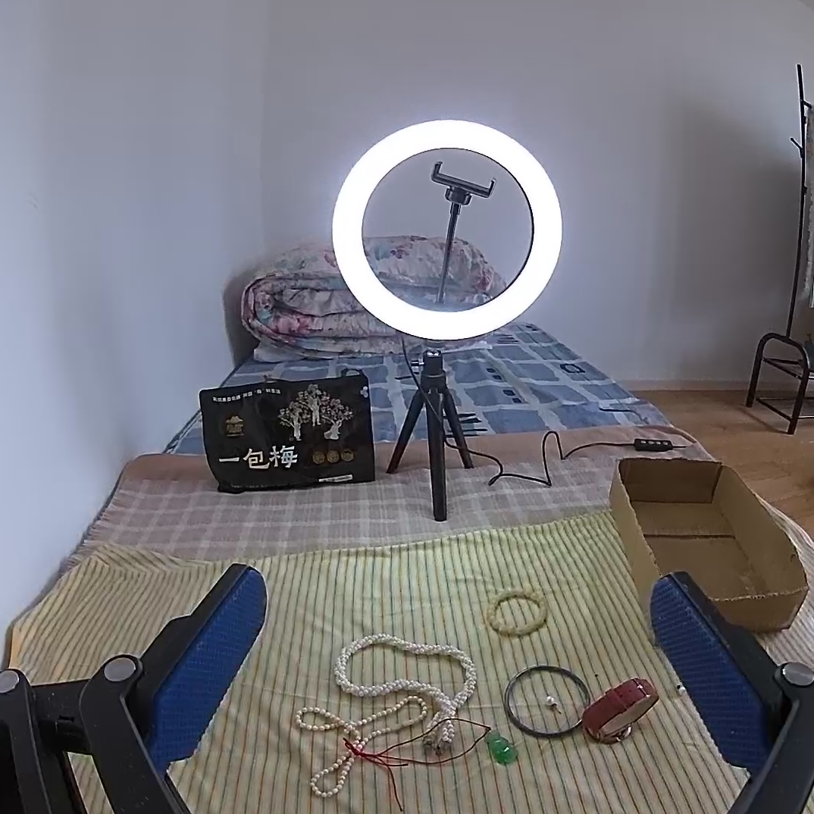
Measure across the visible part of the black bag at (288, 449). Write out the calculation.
Actual span: about 14.5 cm
Edge pixels: (282, 380), (292, 488)
Span in the image = sqrt((292 - 282)^2 + (488 - 380)^2) = 108 px
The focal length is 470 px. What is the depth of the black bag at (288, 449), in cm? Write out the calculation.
Depth = focal length * actual span / span in the image = 470 * 14.5 / 108 = 63.1 cm
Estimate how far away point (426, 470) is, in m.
0.675
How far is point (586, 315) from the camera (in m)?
1.856
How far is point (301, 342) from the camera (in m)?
1.221
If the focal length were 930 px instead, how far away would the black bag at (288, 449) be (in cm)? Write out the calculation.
Depth = focal length * actual span / span in the image = 930 * 14.5 / 108 = 124.9 cm
